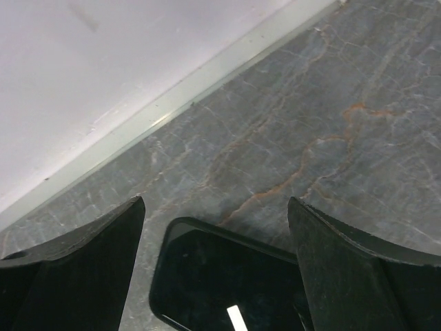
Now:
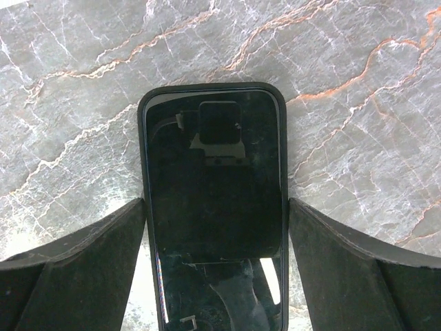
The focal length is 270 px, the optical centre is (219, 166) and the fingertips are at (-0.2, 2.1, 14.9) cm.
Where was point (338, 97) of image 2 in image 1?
[284, 191]
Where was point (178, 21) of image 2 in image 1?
[169, 161]
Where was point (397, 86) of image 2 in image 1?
[334, 173]
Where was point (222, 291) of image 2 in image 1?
out of view
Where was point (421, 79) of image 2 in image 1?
[355, 163]
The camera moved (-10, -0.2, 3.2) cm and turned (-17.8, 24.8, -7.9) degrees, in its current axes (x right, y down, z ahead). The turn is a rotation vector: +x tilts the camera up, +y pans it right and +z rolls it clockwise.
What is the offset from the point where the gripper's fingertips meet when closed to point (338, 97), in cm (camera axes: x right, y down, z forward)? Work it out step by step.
Same point in image 1: (284, 191)
Lens distortion: small
Corrected for the turn = (284, 191) rotated by (17.8, -24.8, 7.9) degrees = (167, 106)
Shift in x = 167 - 338 = -171 px
Pixels from centre = 167 - 219 = -52 px
Depth = (focal length * move right - pixels from centre * move ahead) / shift = (270 * (-10) - (-52) * 3.2) / (-171) = (-2700 - (-166.4)) / (-171) = -2533.6 / (-171) = 14.8 cm
Right of the camera = (x - centre x) * depth / focal length = (338 - 219) * 14.8 / 270 = 6.5 cm
Down from the camera = (y - centre y) * depth / focal length = (97 - 166) * 14.8 / 270 = -3.8 cm
From the fingertips = (right, down, depth) - fingertips = (6.5, -3.8, 14.8) - (-0.2, 2.1, 14.9) = (6.7, -5.9, -0.1) cm
Would closing now pinch that exact spot? no
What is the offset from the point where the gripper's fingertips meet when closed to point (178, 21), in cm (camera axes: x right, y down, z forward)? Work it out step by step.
Same point in image 1: (169, 161)
Lens distortion: small
Corrected for the turn = (169, 161) rotated by (17.8, -24.8, 7.9) degrees = (27, 43)
Shift in x = 27 - 178 = -151 px
Pixels from centre = 27 - 219 = -192 px
Depth = (focal length * move right - pixels from centre * move ahead) / shift = (270 * (-10) - (-192) * 3.2) / (-151) = (-2700 - (-614.4)) / (-151) = -2085.6 / (-151) = 13.8 cm
Right of the camera = (x - centre x) * depth / focal length = (178 - 219) * 13.8 / 270 = -2.1 cm
Down from the camera = (y - centre y) * depth / focal length = (21 - 166) * 13.8 / 270 = -7.4 cm
From the fingertips = (right, down, depth) - fingertips = (-2.1, -7.4, 13.8) - (-0.2, 2.1, 14.9) = (-1.9, -9.5, -1.1) cm
Would closing now pinch that exact spot? no
